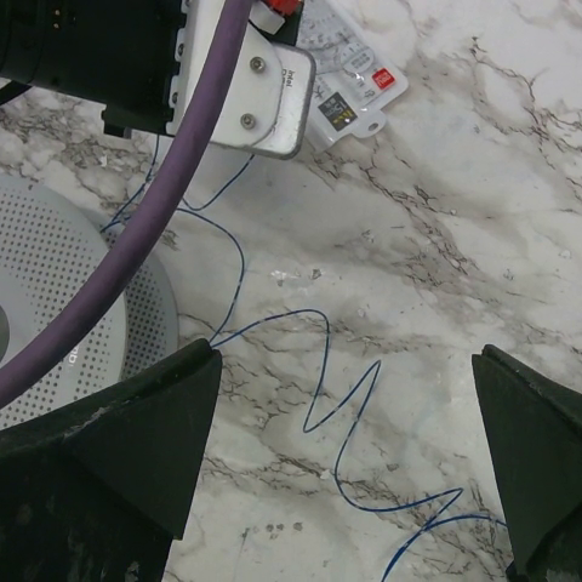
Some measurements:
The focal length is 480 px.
How far ahead along the tool axis is the perforated disc @ [36, 249] from the TCP?
1) 7.8 cm
2) 27.6 cm
3) 11.9 cm
4) 18.1 cm
Answer: 3
Which way is the perforated disc @ [36, 249] from the fingertips, left or right, and how far?
1) left by 18.5 cm
2) right by 18.5 cm
Answer: 1
